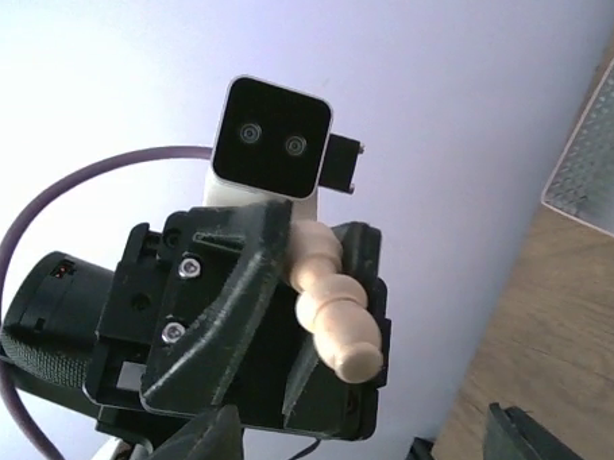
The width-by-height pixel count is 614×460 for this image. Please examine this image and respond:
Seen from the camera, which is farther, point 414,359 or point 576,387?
point 414,359

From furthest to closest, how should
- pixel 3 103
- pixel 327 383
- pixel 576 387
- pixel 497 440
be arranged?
pixel 3 103
pixel 576 387
pixel 327 383
pixel 497 440

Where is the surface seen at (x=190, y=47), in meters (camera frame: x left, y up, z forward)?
(0.139, 0.220, 0.658)

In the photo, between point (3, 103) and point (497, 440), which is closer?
point (497, 440)

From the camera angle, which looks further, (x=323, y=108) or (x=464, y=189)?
(x=464, y=189)

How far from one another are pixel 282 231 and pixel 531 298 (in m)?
0.52

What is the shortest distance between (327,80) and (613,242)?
38.8 centimetres

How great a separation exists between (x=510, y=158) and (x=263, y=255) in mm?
655

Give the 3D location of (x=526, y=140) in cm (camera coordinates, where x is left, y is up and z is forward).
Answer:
(-29.9, 12.1, 69.5)

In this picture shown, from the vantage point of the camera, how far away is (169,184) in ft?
2.12

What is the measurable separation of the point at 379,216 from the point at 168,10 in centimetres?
36.0

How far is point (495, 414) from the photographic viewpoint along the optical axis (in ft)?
0.28

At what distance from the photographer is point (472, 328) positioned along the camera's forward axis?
70.0 centimetres

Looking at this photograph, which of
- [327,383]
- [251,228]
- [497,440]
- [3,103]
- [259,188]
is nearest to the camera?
[497,440]

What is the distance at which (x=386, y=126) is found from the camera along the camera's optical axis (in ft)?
2.24

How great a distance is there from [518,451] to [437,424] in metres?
0.69

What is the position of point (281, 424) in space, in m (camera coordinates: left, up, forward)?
(0.008, -0.063, 0.169)

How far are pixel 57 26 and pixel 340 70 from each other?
33.6cm

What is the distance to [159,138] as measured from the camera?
0.66 m

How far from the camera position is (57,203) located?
640 mm

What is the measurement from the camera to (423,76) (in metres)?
0.68

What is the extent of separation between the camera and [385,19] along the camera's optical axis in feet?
2.22

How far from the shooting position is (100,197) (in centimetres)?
64.3
